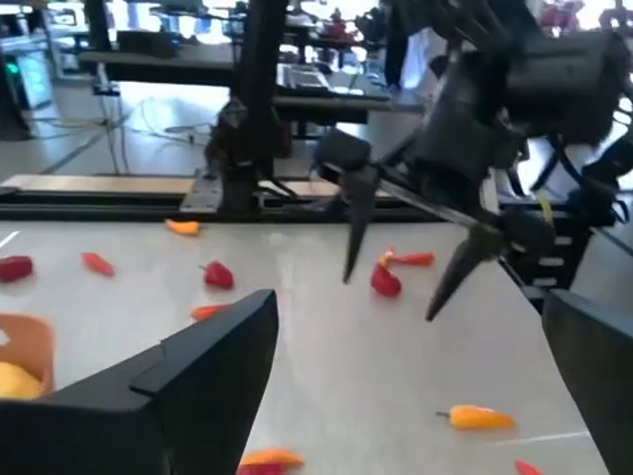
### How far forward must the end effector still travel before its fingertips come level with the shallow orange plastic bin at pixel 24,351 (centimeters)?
16.7 cm

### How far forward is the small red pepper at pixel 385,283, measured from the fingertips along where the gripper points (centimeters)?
35.3 cm

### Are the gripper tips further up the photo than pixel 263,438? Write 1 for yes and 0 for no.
1

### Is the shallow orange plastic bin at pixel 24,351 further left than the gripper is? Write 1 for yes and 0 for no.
1

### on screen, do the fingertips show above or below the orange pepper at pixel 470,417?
above

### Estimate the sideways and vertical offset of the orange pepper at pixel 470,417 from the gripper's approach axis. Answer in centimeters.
6.8 cm to the right; 19.7 cm down

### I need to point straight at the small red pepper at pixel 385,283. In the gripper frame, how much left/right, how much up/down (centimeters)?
0.3 cm to the right; 15.9 cm down

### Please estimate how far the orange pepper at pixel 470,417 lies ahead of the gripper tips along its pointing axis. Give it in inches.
7.1 in

